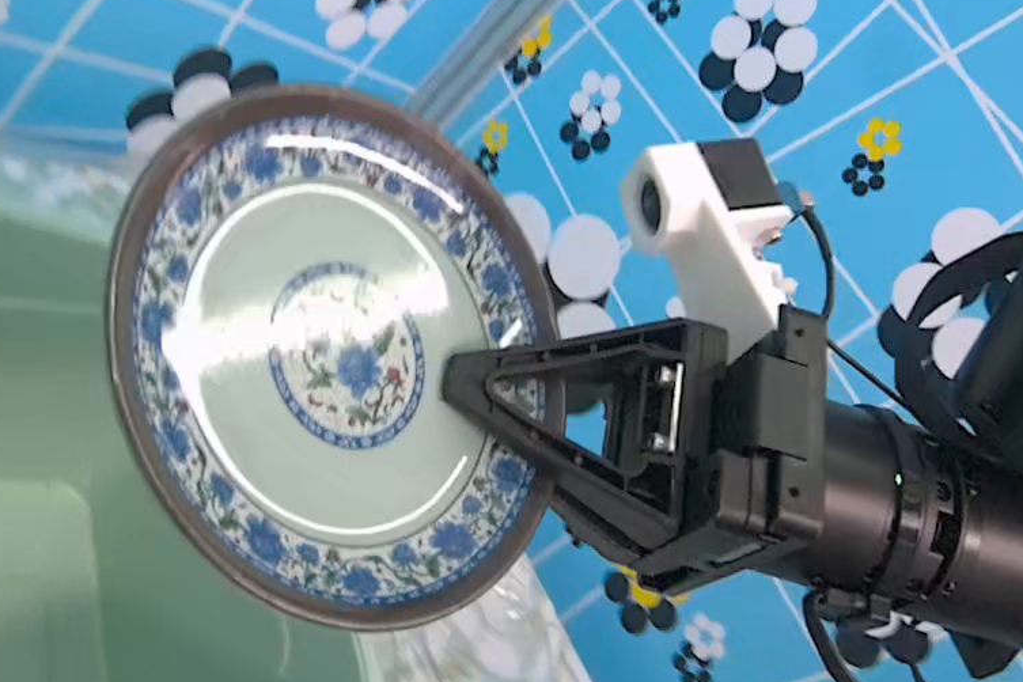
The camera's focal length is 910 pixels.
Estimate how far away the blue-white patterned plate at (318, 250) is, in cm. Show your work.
True size ~ 14.6 cm
Edges: (323, 621), (337, 90)
Size in the image = sqrt((337 - 323)**2 + (621 - 90)**2) = 531 px
Distance from the camera = focal length * true size / size in the image = 910 * 14.6 / 531 = 25.0 cm
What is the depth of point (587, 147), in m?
0.900
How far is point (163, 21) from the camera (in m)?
0.770
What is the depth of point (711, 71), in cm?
82.9
